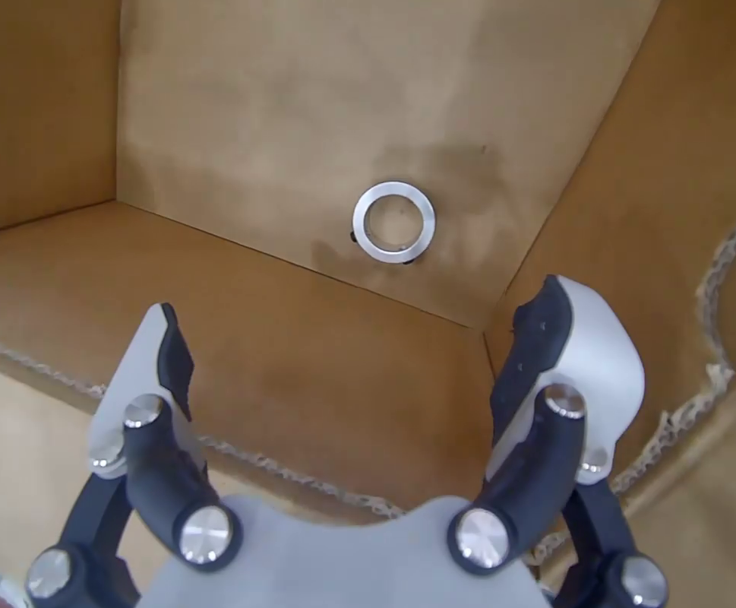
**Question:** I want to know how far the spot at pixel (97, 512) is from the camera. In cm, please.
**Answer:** 7.1 cm

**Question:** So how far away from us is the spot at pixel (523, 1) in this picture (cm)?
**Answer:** 16.6 cm

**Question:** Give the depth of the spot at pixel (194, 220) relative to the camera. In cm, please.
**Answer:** 25.5 cm

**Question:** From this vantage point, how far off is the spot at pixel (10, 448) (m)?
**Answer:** 0.133 m

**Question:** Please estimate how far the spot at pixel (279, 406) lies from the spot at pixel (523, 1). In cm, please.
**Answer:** 22.5 cm

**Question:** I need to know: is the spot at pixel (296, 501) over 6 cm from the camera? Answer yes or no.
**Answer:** yes

